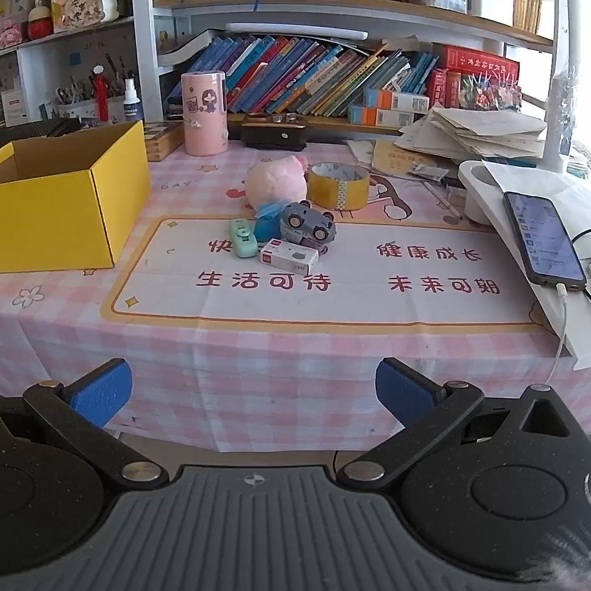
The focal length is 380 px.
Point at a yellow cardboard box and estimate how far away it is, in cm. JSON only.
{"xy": [43, 203], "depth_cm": 35.3}
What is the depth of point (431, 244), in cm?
43.5
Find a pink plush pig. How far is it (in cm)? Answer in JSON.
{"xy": [272, 182], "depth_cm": 43.8}
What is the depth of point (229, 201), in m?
0.54
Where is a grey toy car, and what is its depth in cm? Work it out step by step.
Position in the image: (309, 228)
Edges: (280, 214), (334, 236)
Span in pixels = √((334 − 280)² + (236 − 214)²) = 58 px
True span ≈ 6.2 cm
Depth = focal length × true span ÷ span in pixels = 380 × 6.2 ÷ 58 = 40.6 cm
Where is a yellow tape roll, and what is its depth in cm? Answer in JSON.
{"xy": [337, 186], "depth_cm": 48.9}
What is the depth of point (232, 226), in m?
0.45
